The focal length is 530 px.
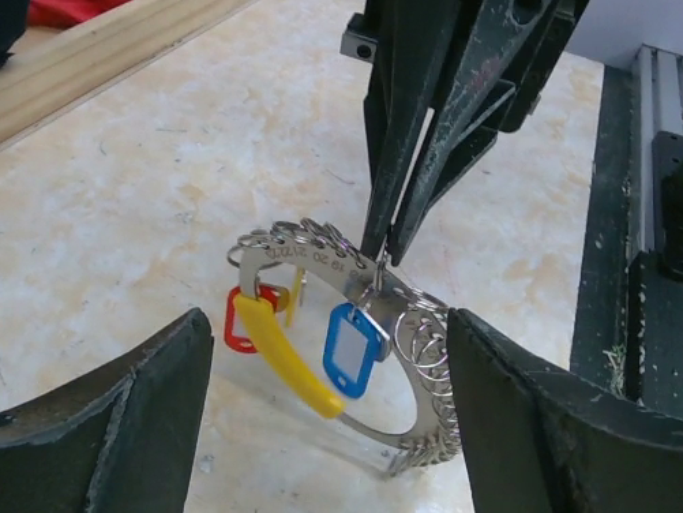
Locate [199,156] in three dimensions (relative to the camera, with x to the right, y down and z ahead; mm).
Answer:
(-110, -77, 409)

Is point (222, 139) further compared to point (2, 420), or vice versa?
point (222, 139)

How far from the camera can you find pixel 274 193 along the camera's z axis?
1.288 feet

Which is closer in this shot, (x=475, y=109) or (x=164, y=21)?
(x=475, y=109)

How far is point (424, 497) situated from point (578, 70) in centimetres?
52.3

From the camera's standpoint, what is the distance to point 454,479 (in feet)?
0.883

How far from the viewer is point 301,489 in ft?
0.835

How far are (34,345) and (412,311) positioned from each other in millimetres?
217

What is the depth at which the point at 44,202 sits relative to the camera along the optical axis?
0.353 metres

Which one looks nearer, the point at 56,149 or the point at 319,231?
the point at 319,231

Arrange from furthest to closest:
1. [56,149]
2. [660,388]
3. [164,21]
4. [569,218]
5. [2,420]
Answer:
1. [164,21]
2. [569,218]
3. [56,149]
4. [660,388]
5. [2,420]

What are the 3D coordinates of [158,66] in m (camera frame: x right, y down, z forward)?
(-0.170, -0.176, 0.486)

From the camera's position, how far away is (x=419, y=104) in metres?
0.148

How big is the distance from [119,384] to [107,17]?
0.429 meters

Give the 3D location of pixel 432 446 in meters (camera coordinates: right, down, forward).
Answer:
(0.038, 0.079, 0.222)

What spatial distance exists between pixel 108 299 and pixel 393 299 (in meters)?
0.198

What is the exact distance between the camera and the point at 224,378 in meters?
0.287

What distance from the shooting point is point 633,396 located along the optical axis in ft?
1.062

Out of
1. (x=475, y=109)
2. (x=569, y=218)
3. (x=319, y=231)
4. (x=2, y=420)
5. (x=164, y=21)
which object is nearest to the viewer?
(x=2, y=420)

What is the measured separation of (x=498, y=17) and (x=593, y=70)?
555mm

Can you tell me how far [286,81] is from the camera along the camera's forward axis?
1.640ft

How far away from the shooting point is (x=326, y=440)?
0.273 meters

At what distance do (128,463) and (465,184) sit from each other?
1.249ft
